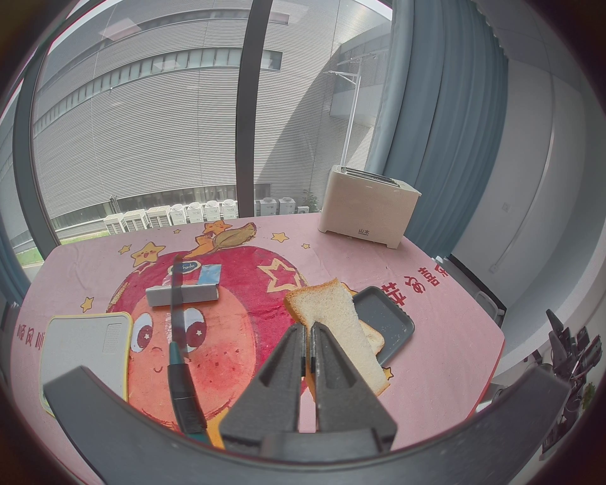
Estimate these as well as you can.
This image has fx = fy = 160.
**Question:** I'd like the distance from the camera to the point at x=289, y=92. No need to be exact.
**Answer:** About 49 cm from the camera.

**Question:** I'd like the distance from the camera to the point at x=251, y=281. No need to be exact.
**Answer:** About 27 cm from the camera.

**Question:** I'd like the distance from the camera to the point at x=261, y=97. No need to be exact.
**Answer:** About 47 cm from the camera.

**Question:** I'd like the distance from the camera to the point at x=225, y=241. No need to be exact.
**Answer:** About 35 cm from the camera.

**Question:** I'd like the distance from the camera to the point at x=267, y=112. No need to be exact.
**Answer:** About 52 cm from the camera.

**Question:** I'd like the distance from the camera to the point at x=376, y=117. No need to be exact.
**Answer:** About 61 cm from the camera.

